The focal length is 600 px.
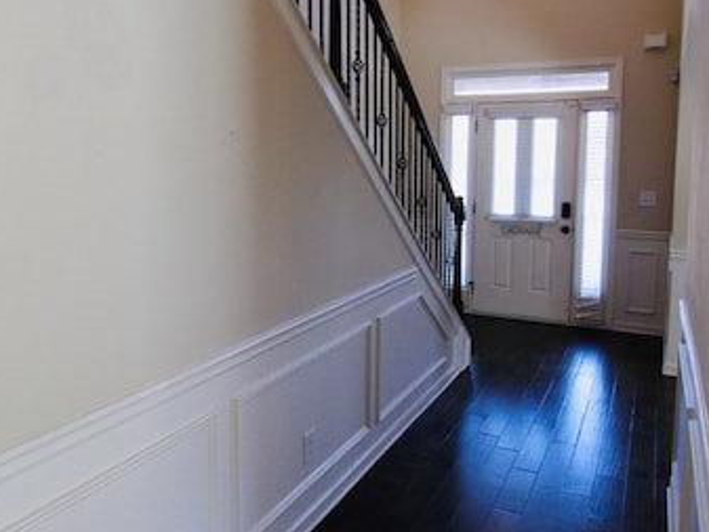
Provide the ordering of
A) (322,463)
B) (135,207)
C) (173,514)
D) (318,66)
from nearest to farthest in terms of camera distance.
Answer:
(135,207), (173,514), (318,66), (322,463)

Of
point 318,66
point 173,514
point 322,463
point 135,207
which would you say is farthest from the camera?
point 322,463

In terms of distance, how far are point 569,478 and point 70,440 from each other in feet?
7.82

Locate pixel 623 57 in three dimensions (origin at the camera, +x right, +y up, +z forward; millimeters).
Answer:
(2262, 1774, 5075)

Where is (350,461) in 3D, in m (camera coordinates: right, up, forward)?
(-0.03, -0.87, 2.83)

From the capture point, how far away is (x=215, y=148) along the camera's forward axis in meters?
1.72

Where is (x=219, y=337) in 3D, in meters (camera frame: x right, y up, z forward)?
(-0.41, -0.21, 1.85)

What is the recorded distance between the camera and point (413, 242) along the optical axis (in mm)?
3357

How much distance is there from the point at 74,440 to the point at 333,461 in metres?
1.46

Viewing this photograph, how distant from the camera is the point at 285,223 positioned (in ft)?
6.92

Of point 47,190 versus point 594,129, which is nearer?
point 47,190

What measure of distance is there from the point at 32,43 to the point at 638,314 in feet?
17.6

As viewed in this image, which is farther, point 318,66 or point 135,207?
point 318,66

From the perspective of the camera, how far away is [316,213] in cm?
231

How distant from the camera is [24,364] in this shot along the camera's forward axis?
125 cm

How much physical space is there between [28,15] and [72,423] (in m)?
0.89

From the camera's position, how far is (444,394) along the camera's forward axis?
3.93 m

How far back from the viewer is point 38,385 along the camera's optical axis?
4.24ft

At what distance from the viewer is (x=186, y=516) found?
70.6 inches

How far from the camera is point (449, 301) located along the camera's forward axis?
419cm

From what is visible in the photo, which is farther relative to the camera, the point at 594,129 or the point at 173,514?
the point at 594,129

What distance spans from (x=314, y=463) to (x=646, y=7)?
15.1 ft

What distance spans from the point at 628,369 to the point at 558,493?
1.97 m
